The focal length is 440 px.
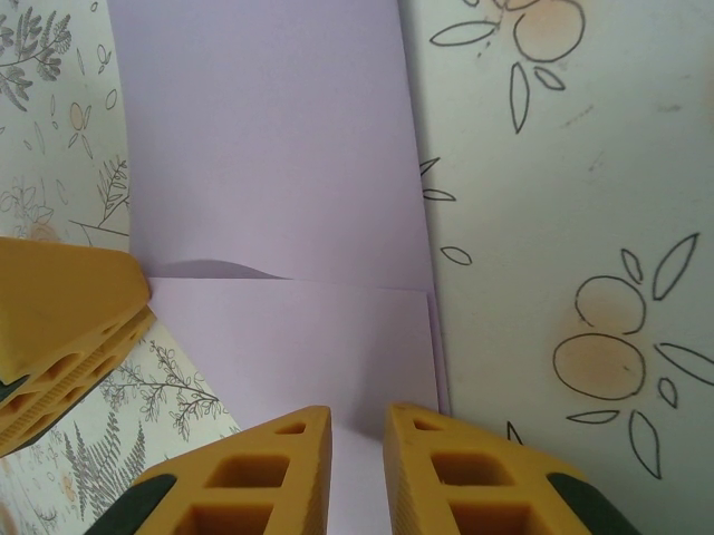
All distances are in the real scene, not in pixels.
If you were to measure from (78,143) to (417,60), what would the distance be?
13.6 cm

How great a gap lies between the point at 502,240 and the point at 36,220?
0.203 metres

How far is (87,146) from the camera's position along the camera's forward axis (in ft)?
0.498

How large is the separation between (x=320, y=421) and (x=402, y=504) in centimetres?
2.0

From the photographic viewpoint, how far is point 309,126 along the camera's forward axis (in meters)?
0.093

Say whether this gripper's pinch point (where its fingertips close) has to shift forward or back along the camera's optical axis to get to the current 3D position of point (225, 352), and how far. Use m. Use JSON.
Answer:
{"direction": "forward", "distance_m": 0.031}

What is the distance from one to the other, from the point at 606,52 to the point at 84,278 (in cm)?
12.0

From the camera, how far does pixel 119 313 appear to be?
0.380 feet

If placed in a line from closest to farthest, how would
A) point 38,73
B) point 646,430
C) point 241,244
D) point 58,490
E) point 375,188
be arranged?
point 646,430 < point 375,188 < point 241,244 < point 38,73 < point 58,490

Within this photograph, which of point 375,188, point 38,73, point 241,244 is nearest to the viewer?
point 375,188

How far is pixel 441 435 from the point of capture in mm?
76

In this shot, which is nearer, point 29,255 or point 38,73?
point 29,255

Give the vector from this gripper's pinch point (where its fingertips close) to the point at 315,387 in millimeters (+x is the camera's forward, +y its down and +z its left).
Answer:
(12, -5, 11)

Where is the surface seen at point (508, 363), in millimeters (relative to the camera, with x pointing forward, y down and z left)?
(77, 17, -26)

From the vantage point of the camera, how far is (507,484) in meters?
0.066

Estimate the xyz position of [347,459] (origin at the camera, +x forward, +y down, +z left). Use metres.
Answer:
(0.104, 0.046, 0.003)

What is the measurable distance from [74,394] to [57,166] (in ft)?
0.293

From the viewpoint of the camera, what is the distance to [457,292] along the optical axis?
3.14 inches

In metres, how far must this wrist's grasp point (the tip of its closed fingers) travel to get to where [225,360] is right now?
0.050

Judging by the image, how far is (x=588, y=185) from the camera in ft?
0.212

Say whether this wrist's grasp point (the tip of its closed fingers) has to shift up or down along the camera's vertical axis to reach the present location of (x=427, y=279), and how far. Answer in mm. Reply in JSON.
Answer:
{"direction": "up", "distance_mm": 32}

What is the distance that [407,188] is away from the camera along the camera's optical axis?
82 millimetres

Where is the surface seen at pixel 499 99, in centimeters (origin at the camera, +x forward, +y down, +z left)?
(7.0, -2.7, -2.2)

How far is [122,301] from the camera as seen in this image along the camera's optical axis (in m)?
0.119

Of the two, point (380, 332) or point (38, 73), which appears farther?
point (38, 73)

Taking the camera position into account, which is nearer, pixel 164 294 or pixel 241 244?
pixel 241 244

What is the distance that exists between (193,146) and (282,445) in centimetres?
8.2
